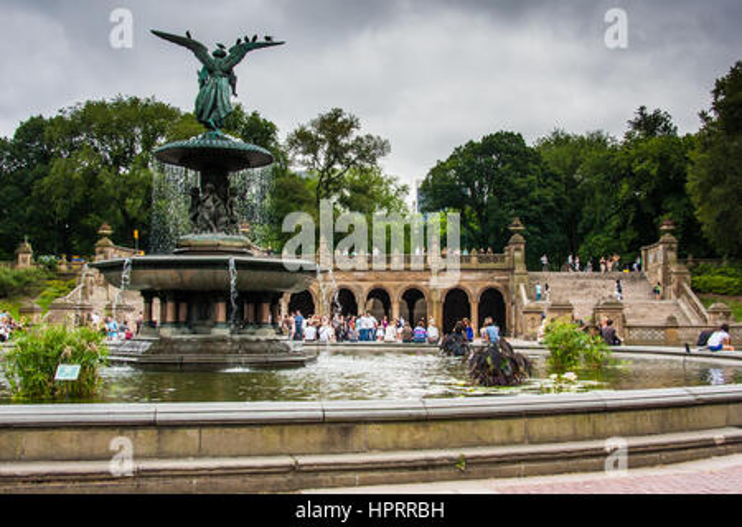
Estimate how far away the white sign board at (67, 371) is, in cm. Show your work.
Endpoints: (55, 372), (80, 372)
True size ≈ 24.9 cm
Apparent size = 80 - 55 = 25 px
Focal length ≈ 730 px
Depth = focal length * true size / apparent size = 730 * 24.9 / 25 = 727.1 cm
